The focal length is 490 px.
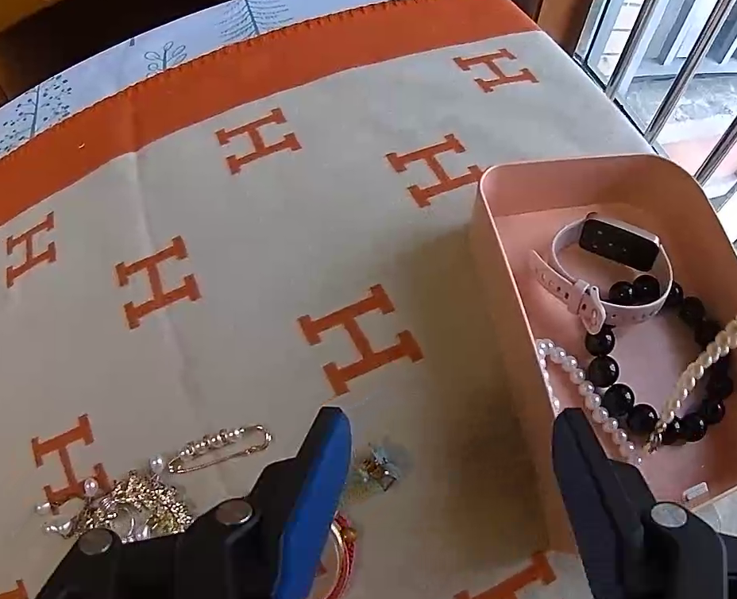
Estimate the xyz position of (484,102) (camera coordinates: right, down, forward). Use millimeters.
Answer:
(74, -132, 300)

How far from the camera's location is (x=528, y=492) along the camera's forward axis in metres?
0.199

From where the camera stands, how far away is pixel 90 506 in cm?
20.2

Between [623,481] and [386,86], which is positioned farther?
[386,86]

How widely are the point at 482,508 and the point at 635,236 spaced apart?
0.154 metres

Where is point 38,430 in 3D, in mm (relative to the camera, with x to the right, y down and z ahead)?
(-187, 71, 220)

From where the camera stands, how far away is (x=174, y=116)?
0.307 metres

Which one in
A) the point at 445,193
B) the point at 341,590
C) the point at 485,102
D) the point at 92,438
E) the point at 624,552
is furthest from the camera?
the point at 485,102

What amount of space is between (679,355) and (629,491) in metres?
0.183

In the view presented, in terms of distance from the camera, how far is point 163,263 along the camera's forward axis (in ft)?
0.847

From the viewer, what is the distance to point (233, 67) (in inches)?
12.85

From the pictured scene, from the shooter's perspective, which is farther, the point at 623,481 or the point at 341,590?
the point at 341,590

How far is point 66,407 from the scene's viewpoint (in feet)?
0.739

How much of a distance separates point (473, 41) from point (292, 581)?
1.204ft

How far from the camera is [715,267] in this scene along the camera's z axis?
0.210m

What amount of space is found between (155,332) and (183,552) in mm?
192

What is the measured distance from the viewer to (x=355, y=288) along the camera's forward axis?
0.246m

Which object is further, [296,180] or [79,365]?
[296,180]

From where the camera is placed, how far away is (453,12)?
0.349 m

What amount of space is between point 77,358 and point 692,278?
34.5 centimetres

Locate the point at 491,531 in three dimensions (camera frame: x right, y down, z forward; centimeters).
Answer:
(5.1, 10.3, 19.3)

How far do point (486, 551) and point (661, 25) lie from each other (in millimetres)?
1270

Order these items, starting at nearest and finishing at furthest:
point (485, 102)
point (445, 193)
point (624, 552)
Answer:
point (624, 552)
point (445, 193)
point (485, 102)
